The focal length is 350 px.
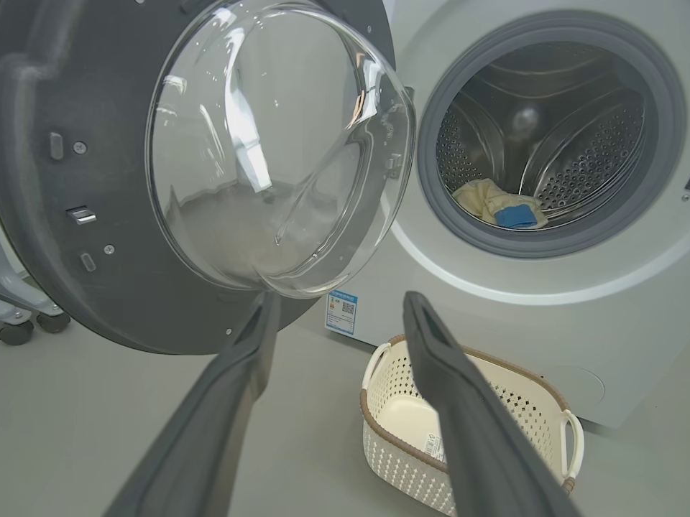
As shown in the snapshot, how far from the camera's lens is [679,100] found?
38.9cm

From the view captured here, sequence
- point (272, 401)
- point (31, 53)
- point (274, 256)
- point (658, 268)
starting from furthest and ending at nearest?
point (272, 401), point (658, 268), point (274, 256), point (31, 53)

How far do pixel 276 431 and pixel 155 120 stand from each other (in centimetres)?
54.0

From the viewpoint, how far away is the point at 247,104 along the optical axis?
273mm

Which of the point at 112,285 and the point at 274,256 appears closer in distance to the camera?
the point at 112,285

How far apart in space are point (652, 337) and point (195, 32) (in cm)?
68.3

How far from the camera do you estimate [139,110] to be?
0.23 metres

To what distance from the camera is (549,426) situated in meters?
0.52

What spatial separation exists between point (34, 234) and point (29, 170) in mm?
42

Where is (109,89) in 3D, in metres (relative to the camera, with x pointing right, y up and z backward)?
(-0.150, 0.108, -0.214)

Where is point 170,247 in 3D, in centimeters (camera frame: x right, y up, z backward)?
(-14.6, 0.9, -29.1)

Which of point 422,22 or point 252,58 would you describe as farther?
point 422,22

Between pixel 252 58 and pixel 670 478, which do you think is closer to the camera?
pixel 252 58

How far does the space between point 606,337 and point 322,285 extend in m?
0.47

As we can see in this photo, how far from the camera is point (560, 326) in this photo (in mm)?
564

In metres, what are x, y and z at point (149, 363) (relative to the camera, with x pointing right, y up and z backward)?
(-0.398, -0.216, -0.709)

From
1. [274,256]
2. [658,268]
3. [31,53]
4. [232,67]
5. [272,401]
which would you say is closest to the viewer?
[31,53]

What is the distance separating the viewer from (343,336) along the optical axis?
2.674ft

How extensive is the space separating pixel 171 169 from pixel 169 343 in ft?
0.55

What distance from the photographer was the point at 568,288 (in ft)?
1.79

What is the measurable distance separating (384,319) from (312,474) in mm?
298

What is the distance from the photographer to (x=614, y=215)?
0.47 m

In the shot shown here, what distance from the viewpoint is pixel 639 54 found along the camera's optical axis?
38.4cm
